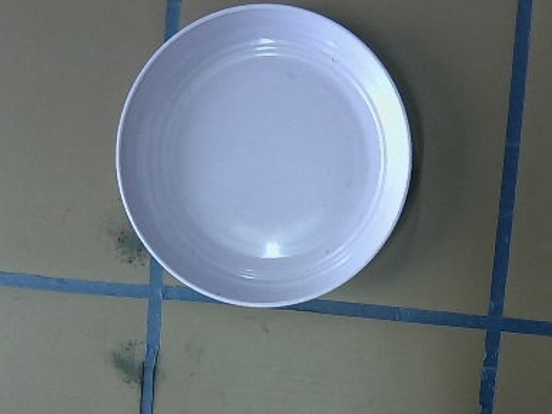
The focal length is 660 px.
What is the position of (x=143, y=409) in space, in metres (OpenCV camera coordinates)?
(-0.096, 0.146, 0.481)

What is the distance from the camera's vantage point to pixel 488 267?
43.2 cm

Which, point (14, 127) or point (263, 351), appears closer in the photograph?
point (263, 351)

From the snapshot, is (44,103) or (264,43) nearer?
(264,43)

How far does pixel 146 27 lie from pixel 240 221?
0.151m

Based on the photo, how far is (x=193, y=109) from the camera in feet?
1.543

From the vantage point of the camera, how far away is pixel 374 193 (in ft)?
1.451

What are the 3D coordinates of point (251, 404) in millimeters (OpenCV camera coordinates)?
(-17, 140, 465)

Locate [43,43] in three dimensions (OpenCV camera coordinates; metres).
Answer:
(-0.164, -0.116, 0.500)

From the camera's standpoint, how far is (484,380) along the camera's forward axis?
43.1 cm

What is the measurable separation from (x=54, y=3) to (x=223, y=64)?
13.4 cm

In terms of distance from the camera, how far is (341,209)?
451 millimetres

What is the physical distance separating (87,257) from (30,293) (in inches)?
2.03

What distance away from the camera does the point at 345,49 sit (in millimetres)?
437

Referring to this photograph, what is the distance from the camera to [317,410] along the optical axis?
0.455m

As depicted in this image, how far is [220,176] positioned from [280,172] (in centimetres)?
4.2

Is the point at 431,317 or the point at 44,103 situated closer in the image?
the point at 431,317

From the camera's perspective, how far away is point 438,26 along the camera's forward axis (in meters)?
0.442

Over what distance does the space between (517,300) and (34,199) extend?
0.349 metres

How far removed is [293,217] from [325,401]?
0.429 feet

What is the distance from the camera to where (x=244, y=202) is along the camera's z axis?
465mm
